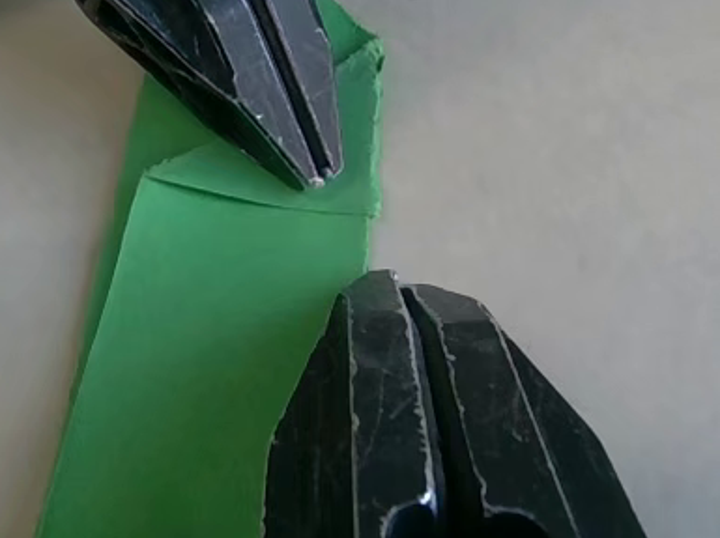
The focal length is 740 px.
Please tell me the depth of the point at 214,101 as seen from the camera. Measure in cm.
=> It's about 10.4 cm away.
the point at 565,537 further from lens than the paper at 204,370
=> no
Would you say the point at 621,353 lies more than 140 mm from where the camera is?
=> no
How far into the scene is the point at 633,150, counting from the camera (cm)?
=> Looks like 11.7 cm.
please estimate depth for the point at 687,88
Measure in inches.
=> The camera is 4.8 in from the point at 687,88.
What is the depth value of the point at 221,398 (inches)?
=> It's roughly 3.7 in from the lens.
